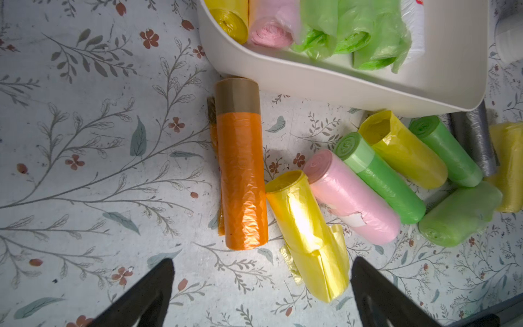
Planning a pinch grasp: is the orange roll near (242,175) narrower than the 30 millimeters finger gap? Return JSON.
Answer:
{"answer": false}
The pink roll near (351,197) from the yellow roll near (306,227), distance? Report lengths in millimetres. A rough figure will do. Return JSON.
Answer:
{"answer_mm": 61}
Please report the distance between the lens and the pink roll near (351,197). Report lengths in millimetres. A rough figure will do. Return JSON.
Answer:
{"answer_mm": 197}
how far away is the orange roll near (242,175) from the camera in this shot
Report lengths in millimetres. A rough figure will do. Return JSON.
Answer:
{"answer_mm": 165}
